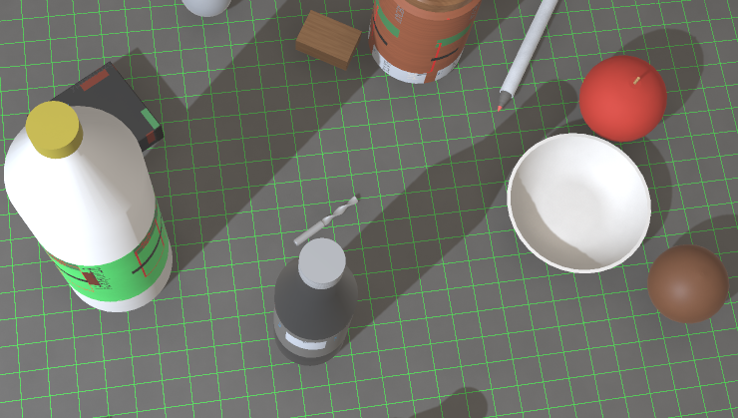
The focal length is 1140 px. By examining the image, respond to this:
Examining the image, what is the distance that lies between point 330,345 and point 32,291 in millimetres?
259

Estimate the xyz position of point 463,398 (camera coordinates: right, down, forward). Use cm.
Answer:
(7.8, 15.7, 94.7)

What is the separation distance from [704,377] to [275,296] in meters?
0.393

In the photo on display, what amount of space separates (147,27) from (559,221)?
0.404 metres

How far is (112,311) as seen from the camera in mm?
943

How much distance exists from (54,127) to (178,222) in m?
0.316

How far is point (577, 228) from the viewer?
3.266ft

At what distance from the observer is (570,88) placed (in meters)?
1.039

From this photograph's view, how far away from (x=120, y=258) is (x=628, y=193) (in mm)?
448

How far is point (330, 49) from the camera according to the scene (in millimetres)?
1010

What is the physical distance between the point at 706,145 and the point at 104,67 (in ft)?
1.765

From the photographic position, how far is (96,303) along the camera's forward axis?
922 mm

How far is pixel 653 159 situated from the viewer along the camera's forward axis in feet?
3.365

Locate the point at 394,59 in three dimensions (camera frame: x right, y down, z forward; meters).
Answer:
(0.022, -0.129, 0.988)

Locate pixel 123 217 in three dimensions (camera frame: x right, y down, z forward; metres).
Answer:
(-0.157, 0.006, 0.735)

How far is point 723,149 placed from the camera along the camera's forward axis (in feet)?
3.393

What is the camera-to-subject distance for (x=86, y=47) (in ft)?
3.317

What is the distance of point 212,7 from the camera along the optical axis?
998 millimetres
